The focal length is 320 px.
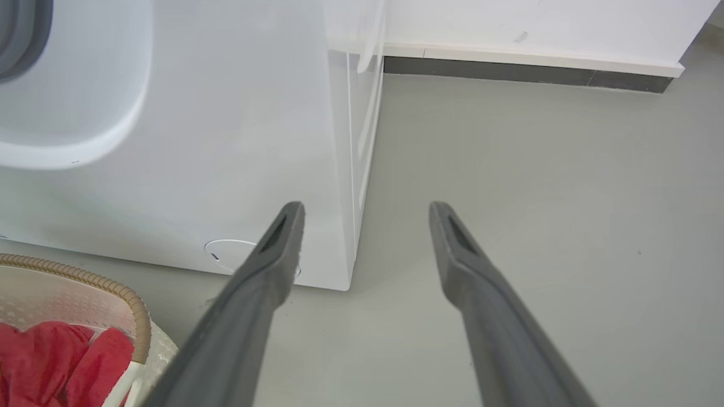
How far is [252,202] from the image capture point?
282mm

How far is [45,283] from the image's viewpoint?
33.7 centimetres

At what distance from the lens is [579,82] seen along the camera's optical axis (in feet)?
2.47

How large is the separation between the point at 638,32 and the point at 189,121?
35.28 inches

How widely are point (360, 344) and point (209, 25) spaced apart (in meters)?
0.38

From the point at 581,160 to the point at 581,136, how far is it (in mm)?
78

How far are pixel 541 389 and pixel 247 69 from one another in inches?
7.31

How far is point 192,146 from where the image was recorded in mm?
230

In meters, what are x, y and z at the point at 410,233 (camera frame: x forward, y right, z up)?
(0.515, 0.079, -0.048)

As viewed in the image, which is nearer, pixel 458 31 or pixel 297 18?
pixel 297 18

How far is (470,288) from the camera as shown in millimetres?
82

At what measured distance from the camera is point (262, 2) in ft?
0.47

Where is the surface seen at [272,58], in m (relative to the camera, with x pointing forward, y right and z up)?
(0.166, -0.048, 0.078)

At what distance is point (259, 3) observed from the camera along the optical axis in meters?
0.14

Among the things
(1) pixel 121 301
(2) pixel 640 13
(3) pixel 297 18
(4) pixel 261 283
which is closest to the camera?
(4) pixel 261 283

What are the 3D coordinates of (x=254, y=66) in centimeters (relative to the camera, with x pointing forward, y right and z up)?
(17.1, -5.9, 7.6)

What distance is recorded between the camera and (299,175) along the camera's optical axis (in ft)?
0.79

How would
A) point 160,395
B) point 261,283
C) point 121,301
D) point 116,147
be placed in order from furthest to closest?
point 121,301, point 116,147, point 261,283, point 160,395

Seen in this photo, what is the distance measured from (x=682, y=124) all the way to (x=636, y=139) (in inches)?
5.73

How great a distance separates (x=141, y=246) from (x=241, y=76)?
335mm

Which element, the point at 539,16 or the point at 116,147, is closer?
the point at 116,147

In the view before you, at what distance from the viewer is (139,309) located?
0.28 metres

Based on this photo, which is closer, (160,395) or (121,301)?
(160,395)
